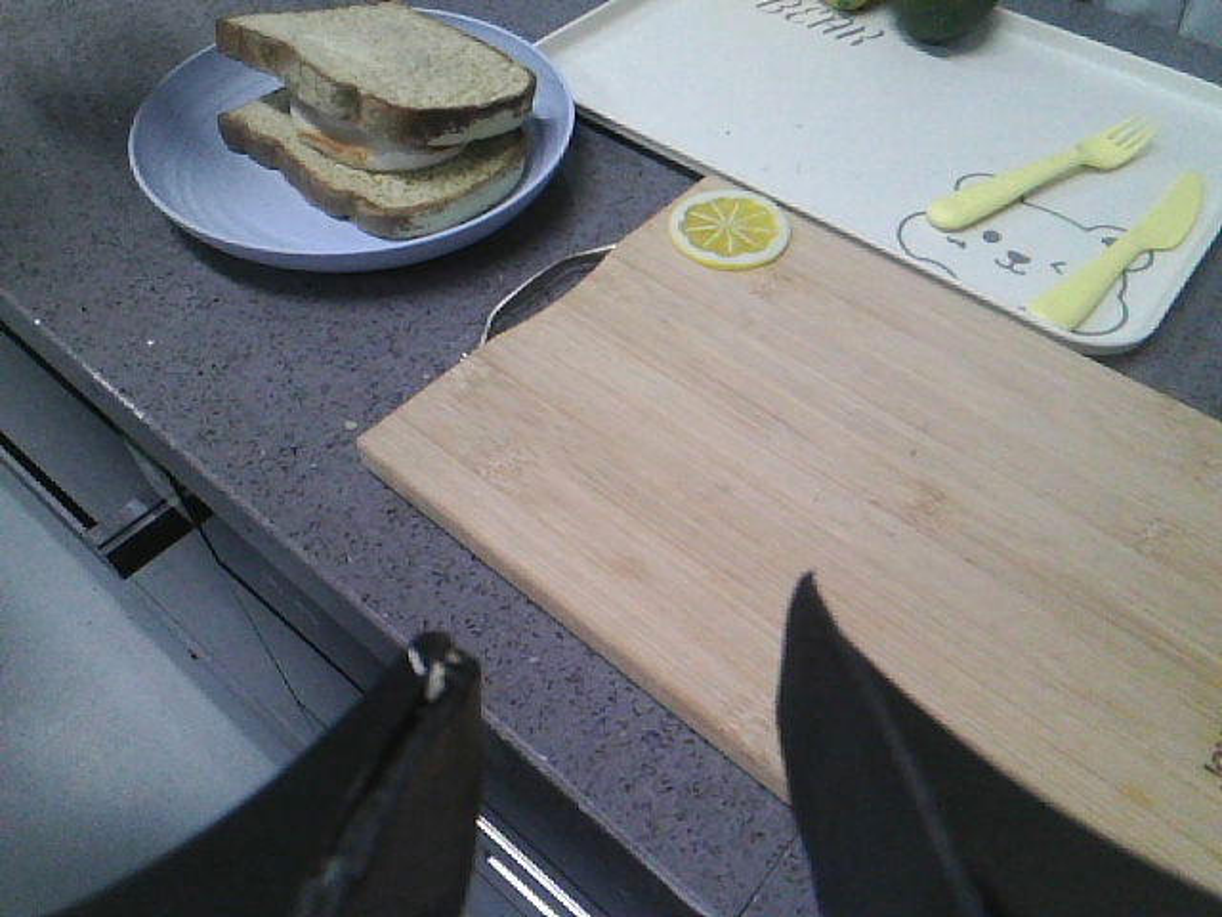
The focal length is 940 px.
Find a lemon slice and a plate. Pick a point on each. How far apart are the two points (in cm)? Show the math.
Lemon slice: at (732, 230), depth ≈ 45.3 cm
Plate: at (231, 201), depth ≈ 48.6 cm
Offset across the image ≈ 25.4 cm
Depth offset = 48.6 - 45.3 = 3.3 cm
Straight-line distance = sqrt(offset across the image^2 + depth offset^2) = sqrt(25.4^2 + 3.3^2) = 25.6 cm
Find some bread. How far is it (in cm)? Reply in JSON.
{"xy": [392, 205], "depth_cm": 45.5}
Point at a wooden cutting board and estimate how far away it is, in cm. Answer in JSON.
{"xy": [690, 438], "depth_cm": 37.6}
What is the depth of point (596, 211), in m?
0.495
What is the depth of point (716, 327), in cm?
41.6
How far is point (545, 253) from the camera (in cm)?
47.1
